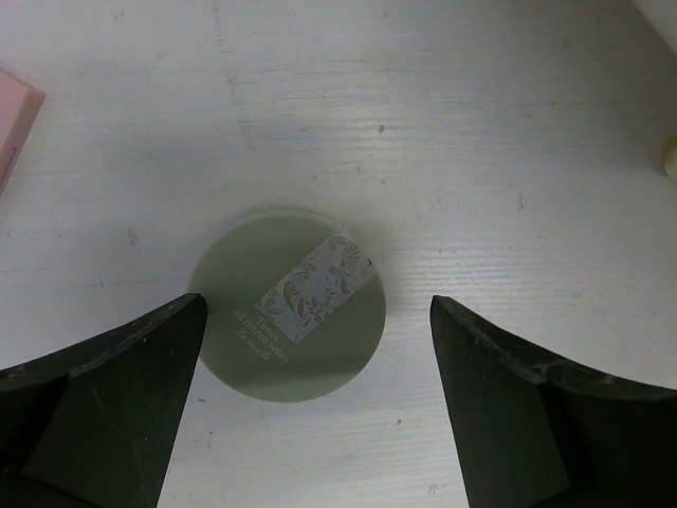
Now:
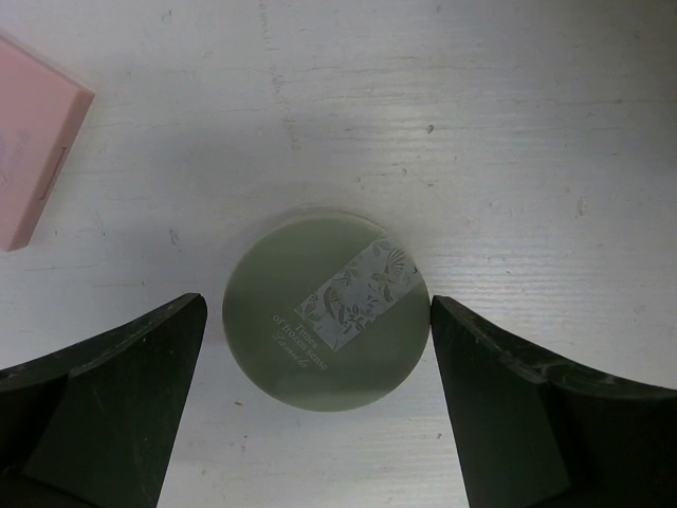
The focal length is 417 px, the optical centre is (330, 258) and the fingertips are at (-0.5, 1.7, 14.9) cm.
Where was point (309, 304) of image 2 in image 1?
[269, 299]
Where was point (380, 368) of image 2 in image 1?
[339, 359]
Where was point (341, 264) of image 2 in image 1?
[298, 258]
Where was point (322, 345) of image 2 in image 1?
[283, 338]
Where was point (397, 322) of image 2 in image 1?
[354, 313]
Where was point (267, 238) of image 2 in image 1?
[226, 236]
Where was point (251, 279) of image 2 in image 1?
[212, 277]
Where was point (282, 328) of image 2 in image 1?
[244, 323]
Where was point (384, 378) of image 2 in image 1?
[343, 368]
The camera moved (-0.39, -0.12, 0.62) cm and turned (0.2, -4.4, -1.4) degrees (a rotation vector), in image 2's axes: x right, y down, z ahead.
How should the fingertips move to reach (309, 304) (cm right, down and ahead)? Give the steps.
Match in image 1: (269, 299)
Lens distortion: small
With the camera's turn undone = (269, 299) rotated by (-0.2, 4.4, 1.4) degrees = (300, 299)
Parallax in x = 300 − 309 = -9 px, too small to triangulate
Estimated depth ≈ 14.8 cm
Right of the camera = (x − centre x) × depth / focal length = (309 − 330) × 14.8 / 417 = -0.7 cm
Down from the camera = (y − centre y) × depth / focal length = (304 − 258) × 14.8 / 417 = 1.6 cm
Offset = (right, down, depth) − fingertips = (-0.7, 1.6, 14.8) − (-0.5, 1.7, 14.9) = (-0.2, -0.1, -0.1) cm
Between the fingers? yes
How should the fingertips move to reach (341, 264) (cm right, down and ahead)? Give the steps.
Match in image 1: (298, 258)
Lens distortion: small
With the camera's turn undone = (298, 258) rotated by (-0.2, 4.4, 1.4) degrees = (330, 259)
Parallax in x = 330 − 341 = -11 px
Pixels from centre = 330 − 330 = 0 px
Depth = (focal length × move right − pixels from centre × move ahead) / parallax = (417 × (-0.39) − 0 × 0.62) / (-11) = (-162.63 − 0) / (-11) = -162.63 / (-11) = 14.8 cm
Right of the camera = (x − centre x) × depth / focal length = (341 − 330) × 14.8 / 417 = 0.4 cm
Down from the camera = (y − centre y) × depth / focal length = (264 − 258) × 14.8 / 417 = 0.2 cm
Offset = (right, down, depth) − fingertips = (0.4, 0.2, 14.8) − (-0.5, 1.7, 14.9) = (0.9, -1.5, -0.1) cm
Between the fingers? maybe
